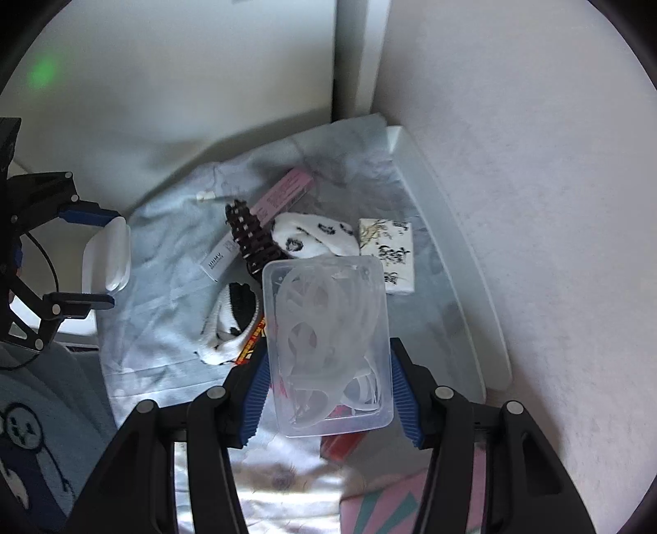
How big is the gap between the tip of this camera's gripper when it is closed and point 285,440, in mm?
120

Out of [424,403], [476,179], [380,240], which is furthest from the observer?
[380,240]

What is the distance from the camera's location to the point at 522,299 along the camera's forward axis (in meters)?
0.135

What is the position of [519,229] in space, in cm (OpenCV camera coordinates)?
(11.9, -2.9, 12.2)

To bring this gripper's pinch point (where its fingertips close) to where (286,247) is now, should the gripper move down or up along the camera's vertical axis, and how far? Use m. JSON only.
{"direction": "up", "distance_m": 0.057}

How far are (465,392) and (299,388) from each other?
174mm

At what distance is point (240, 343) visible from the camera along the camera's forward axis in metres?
0.168

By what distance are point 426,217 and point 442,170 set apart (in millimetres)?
53

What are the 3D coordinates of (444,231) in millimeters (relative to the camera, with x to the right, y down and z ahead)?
(100, -38, 200)

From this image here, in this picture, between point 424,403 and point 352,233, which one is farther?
point 352,233

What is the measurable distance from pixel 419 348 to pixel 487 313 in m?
0.066

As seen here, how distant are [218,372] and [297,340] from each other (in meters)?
0.132

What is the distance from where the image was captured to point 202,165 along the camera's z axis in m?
0.226

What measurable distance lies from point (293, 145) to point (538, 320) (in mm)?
254

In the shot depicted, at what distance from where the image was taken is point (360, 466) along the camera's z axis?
17.2 centimetres

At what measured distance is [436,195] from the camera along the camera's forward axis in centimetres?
19.3

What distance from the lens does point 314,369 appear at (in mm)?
101

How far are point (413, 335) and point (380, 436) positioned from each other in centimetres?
9.4

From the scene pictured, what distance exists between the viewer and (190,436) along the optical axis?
0.050 m

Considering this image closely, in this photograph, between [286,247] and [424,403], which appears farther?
[286,247]

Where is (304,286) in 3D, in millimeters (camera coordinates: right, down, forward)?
(-10, 4, 107)

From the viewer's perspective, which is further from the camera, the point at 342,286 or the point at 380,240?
the point at 380,240

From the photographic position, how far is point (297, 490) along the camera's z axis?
0.534ft

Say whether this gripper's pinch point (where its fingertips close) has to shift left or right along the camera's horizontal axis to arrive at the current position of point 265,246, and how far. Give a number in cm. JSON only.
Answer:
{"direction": "left", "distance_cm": 4.8}

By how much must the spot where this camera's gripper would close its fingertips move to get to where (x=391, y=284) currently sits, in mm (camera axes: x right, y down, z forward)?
(48, -30, 66)

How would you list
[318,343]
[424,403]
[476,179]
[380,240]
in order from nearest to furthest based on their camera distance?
[424,403] < [318,343] < [476,179] < [380,240]

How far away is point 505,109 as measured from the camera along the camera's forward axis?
9.3 centimetres
